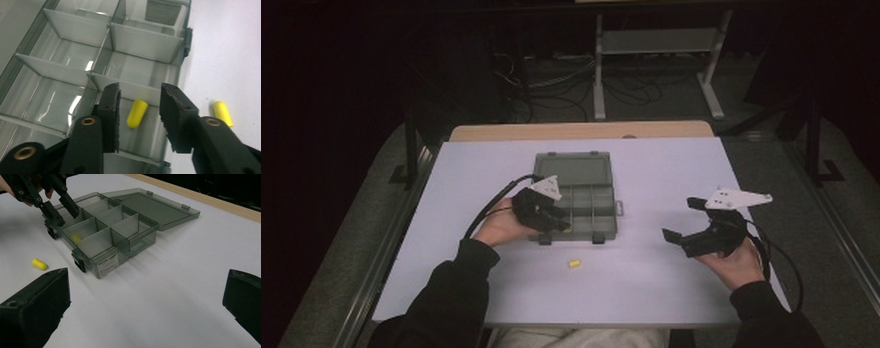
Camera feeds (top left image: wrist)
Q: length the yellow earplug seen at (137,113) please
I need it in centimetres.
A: 2.5 centimetres
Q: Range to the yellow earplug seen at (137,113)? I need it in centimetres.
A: 13.8 centimetres
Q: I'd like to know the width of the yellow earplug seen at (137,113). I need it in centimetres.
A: 1.1 centimetres
